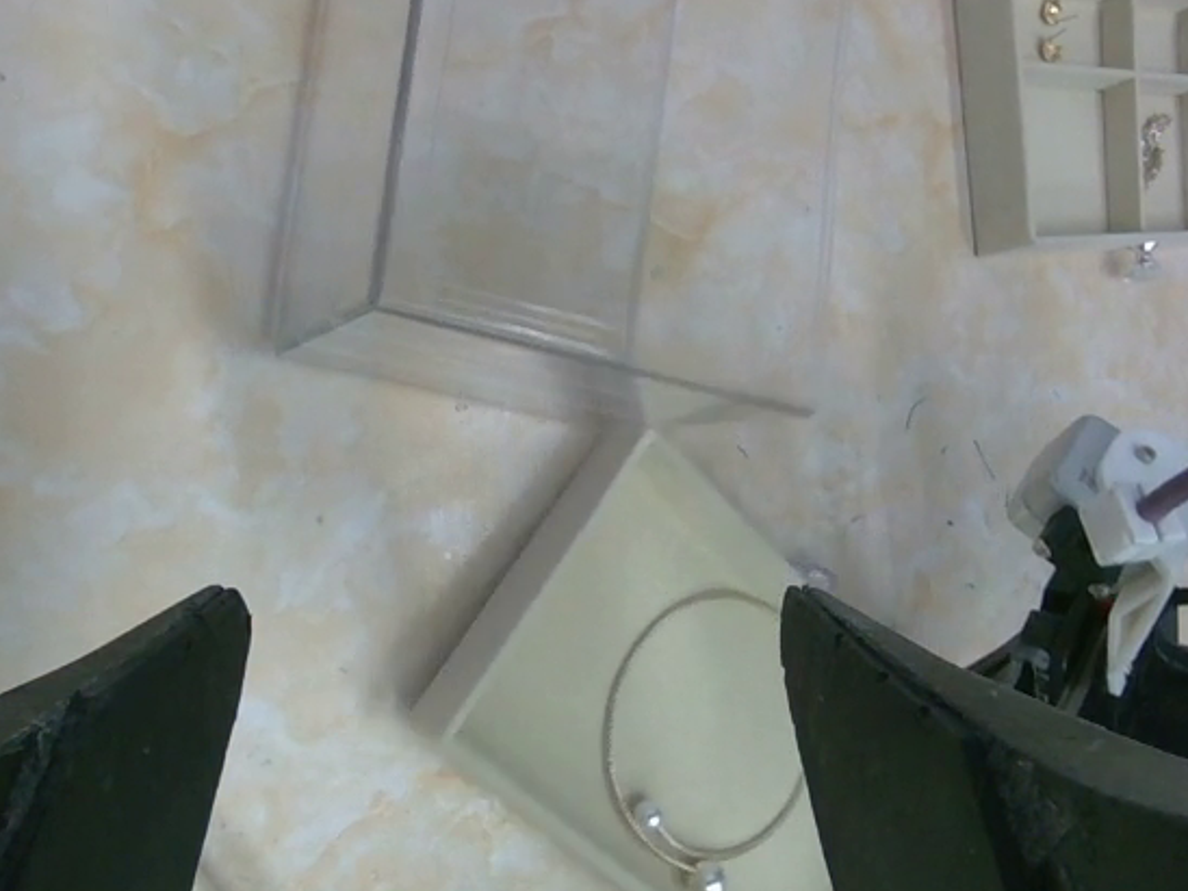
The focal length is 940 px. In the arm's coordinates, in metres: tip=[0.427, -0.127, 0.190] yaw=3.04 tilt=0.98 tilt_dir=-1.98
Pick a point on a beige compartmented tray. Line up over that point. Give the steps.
Beige compartmented tray: at (644, 543)
Where the gripper would land: (290, 571)
Gap right in the picture ≈ 0.139 m
Gap up in the picture ≈ 0.009 m
Picture right, in the arm's axes = (cos(yaw), sin(yaw)) = (cos(3.04), sin(3.04)) = (-0.995, 0.101)
Picture up, in the arm's axes = (-sin(yaw), cos(yaw)) = (-0.101, -0.995)
Move = gap right * picture right + gap up * picture up = 0.139 * (-0.995, 0.101) + 0.009 * (-0.101, -0.995) = (-0.139, 0.005) m
Goal = tip + move = (0.427, -0.127) + (-0.139, 0.005) = (0.288, -0.122) m
Length of the move = sqrt((-0.139)^2 + 0.005^2) = 0.139 m
Already lined up (within 0.02 m)? 0.139 >= 0.02, so no
